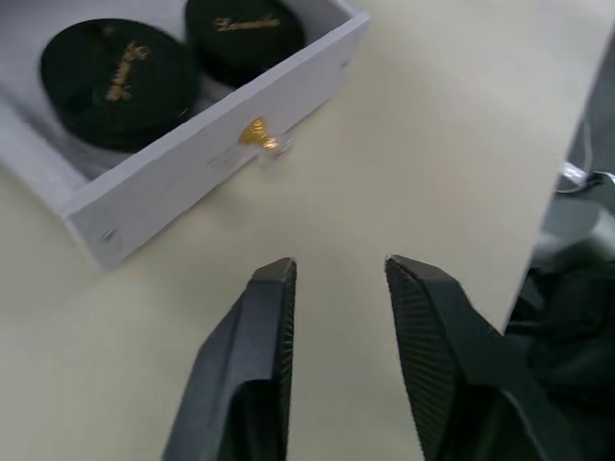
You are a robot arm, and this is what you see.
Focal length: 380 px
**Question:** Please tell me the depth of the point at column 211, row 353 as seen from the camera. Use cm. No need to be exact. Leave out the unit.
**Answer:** 6

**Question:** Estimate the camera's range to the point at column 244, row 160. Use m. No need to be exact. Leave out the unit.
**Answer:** 0.18

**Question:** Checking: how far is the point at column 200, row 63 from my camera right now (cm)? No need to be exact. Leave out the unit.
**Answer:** 17

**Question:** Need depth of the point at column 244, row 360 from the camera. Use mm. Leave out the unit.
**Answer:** 61

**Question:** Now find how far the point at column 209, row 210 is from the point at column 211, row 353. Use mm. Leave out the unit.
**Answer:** 121

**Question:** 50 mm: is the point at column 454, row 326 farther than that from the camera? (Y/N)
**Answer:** Y

